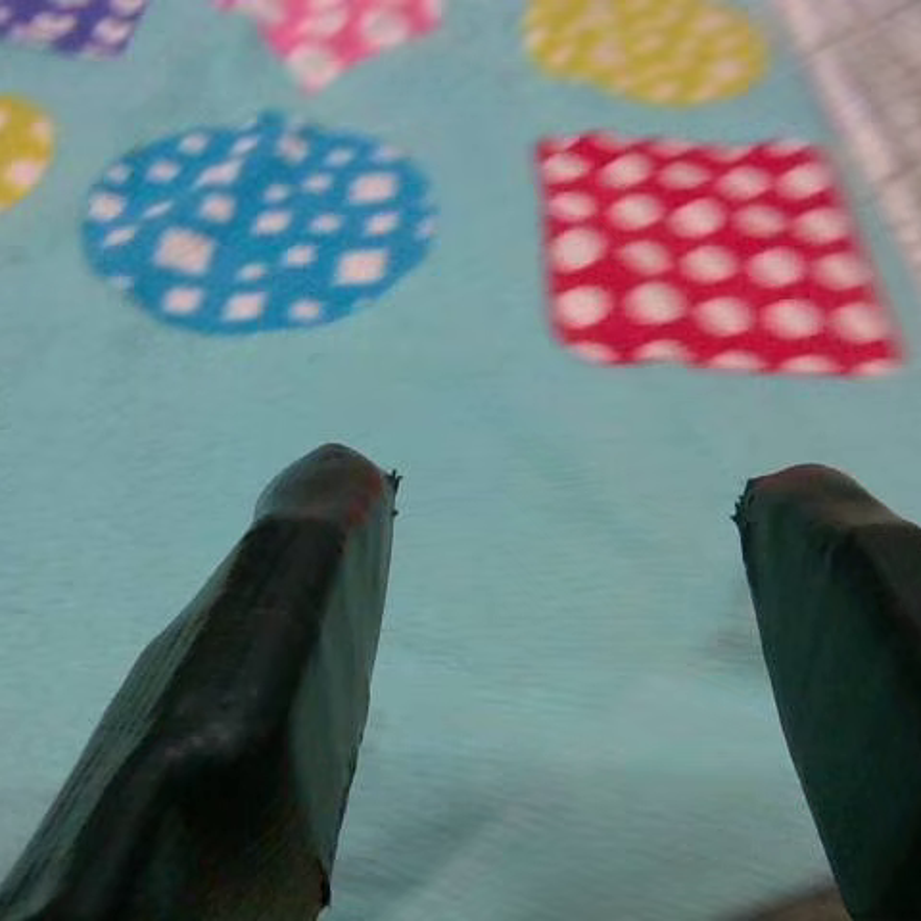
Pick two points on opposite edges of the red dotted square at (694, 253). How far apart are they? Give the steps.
Real size ~ 13.7 cm
Edge pixels: (546, 249), (868, 259)
Apparent size = sqrt((868 - 546)**2 + (259 - 249)**2) = 322 px
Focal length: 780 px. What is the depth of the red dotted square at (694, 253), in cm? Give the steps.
Distance from the camera = focal length * real size / apparent size = 780 * 13.7 / 322 = 33.2 cm
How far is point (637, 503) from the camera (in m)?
0.235
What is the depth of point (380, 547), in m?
0.094
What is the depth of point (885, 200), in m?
0.356
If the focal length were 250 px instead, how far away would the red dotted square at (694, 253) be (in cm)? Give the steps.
Distance from the camera = focal length * real size / apparent size = 250 * 13.7 / 322 = 10.6 cm
